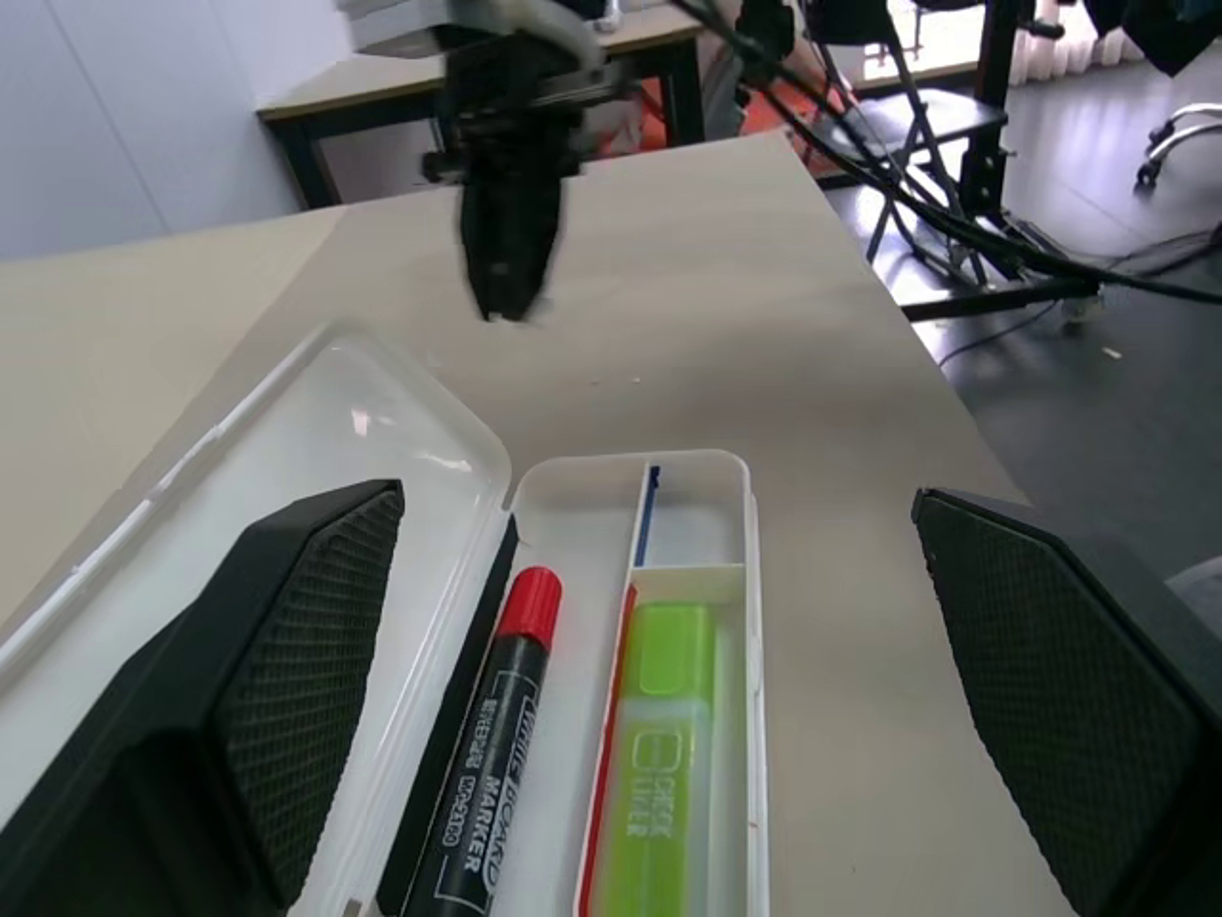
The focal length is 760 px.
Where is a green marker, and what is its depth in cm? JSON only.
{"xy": [652, 868], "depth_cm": 16.6}
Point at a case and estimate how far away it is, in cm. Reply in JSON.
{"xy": [346, 411], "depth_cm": 24.5}
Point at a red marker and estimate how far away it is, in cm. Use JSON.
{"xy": [468, 835], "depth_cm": 17.6}
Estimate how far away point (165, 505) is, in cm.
18.3
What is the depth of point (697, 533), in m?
0.266
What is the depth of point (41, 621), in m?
0.151
